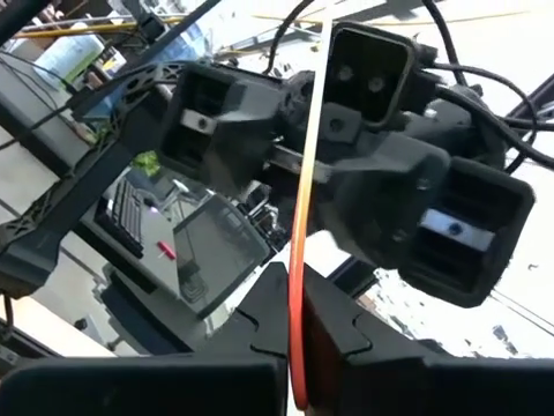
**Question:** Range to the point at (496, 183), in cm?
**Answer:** 17.2 cm.

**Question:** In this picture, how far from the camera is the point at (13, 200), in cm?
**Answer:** 239.3 cm.

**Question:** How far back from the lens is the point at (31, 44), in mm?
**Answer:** 1052 mm.

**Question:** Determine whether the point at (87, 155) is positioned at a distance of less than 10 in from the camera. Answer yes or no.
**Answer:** No.

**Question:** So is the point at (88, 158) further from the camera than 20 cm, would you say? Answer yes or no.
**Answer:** Yes.

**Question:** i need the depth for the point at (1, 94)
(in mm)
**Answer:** 782 mm.

